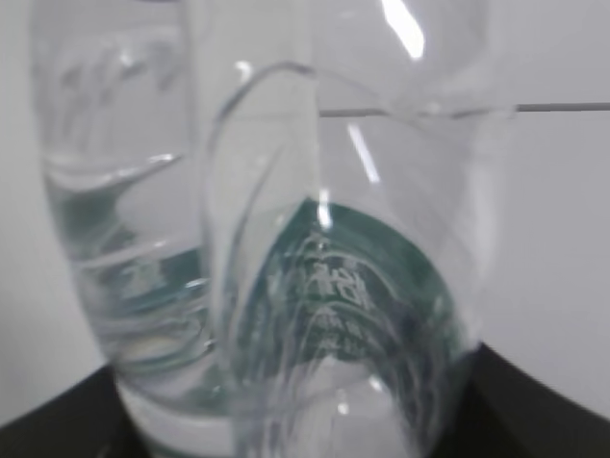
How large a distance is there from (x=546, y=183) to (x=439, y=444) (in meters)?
0.216

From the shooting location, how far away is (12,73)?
215 millimetres

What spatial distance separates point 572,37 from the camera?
25.1cm

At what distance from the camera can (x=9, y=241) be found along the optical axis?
0.707 feet

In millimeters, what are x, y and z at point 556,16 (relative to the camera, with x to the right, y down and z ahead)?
(135, -114, 251)

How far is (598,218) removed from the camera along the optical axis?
0.254 meters

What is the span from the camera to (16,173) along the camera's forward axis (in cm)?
22.0

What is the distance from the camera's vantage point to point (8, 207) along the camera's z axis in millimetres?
215

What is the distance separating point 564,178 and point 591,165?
0.047 feet

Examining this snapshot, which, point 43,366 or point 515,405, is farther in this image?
point 43,366

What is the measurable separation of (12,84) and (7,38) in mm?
20

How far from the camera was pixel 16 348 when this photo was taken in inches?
8.71

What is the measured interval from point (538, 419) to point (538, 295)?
0.218 m

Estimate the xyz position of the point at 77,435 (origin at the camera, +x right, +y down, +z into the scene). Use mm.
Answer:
(-30, 27, 64)

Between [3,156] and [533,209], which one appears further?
[533,209]

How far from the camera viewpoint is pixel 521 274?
263 millimetres

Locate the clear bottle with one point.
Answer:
[314, 287]

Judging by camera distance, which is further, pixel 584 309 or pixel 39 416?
pixel 584 309
